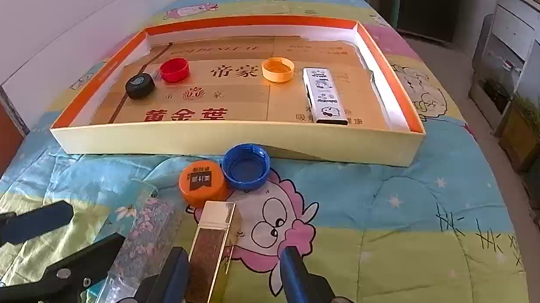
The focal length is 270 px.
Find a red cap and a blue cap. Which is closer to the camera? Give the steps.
Red cap: at (174, 70), depth ≈ 26.1 cm
Blue cap: at (245, 167), depth ≈ 17.6 cm
Depths: 17.6 < 26.1
Closer to the camera: blue cap
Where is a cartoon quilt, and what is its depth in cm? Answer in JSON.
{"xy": [391, 229], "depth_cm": 14.2}
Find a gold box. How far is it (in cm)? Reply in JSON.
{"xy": [213, 255], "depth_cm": 13.0}
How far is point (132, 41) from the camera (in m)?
0.301
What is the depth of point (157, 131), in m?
0.178
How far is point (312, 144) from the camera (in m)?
0.169
